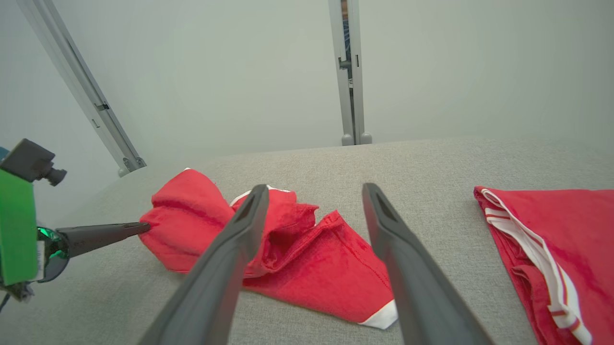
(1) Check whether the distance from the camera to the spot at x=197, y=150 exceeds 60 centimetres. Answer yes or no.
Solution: Yes
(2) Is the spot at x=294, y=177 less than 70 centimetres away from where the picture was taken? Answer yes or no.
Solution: Yes
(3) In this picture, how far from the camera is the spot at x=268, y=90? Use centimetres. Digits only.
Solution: 85.0
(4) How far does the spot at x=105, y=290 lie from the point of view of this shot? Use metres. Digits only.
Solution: 0.297
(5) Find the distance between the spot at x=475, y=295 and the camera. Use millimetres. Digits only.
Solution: 211
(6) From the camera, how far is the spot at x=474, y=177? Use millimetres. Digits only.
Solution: 344
